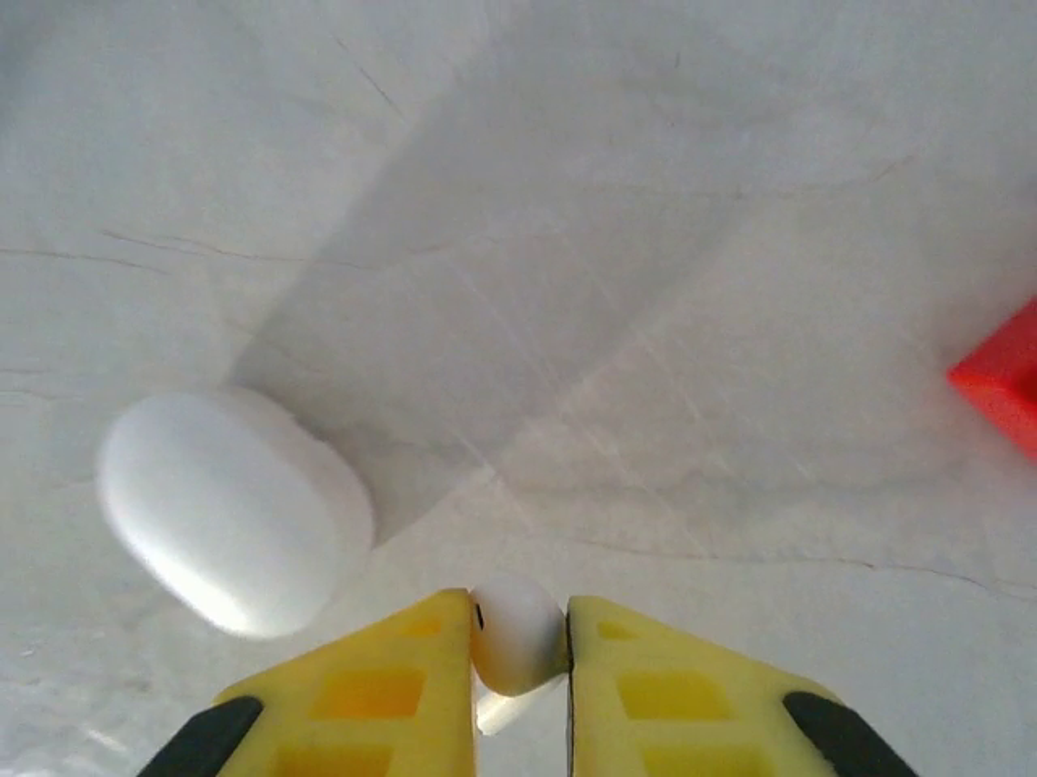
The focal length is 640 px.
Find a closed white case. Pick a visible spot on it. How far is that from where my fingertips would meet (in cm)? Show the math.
Where the fingertips would meet: pixel (521, 630), depth ≈ 9.3 cm
Closed white case: pixel (235, 510), depth ≈ 12.7 cm
Ahead = object depth - fingertip depth = 12.7 - 9.3 = 3.4 cm
Right of the fingertips ≈ -5.7 cm
Down from the fingertips ≈ -1.1 cm
Straight-line distance = sqrt(ahead^2 + right^2 + down^2) = sqrt(3.4^2 + (-5.7)^2 + (-1.1)^2) = 6.7 cm
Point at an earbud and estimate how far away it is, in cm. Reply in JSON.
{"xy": [519, 628], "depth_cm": 8.2}
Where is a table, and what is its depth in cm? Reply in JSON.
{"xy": [681, 243], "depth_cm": 12.9}
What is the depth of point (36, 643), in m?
0.175
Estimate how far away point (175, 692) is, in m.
0.167
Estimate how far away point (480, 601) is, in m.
0.087
